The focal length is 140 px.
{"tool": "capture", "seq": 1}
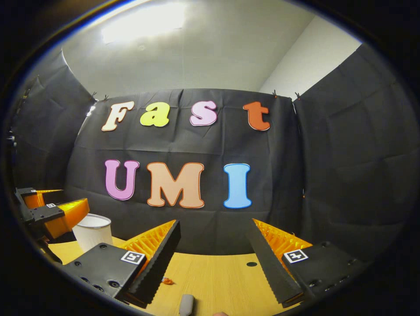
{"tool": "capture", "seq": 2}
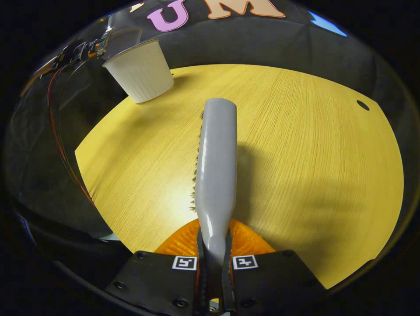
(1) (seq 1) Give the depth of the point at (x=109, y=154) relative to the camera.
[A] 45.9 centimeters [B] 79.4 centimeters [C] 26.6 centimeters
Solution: [B]
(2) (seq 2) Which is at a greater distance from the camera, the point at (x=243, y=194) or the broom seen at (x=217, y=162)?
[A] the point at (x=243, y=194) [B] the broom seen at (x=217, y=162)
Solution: [A]
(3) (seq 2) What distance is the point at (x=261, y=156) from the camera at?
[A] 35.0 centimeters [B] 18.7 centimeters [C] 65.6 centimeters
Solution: [B]
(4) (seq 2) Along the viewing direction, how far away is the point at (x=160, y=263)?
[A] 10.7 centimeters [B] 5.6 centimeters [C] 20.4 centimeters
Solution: [B]
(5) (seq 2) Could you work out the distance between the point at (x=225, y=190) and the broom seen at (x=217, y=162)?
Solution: 2.3 centimeters
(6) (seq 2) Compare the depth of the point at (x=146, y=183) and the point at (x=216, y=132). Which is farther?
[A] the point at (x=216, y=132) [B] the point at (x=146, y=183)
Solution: [B]
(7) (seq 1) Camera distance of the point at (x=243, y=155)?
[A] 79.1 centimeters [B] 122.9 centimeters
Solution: [A]
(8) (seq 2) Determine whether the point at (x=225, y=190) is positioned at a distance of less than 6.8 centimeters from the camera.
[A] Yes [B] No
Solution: [B]
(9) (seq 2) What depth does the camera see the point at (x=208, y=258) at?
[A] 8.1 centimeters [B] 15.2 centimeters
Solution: [A]
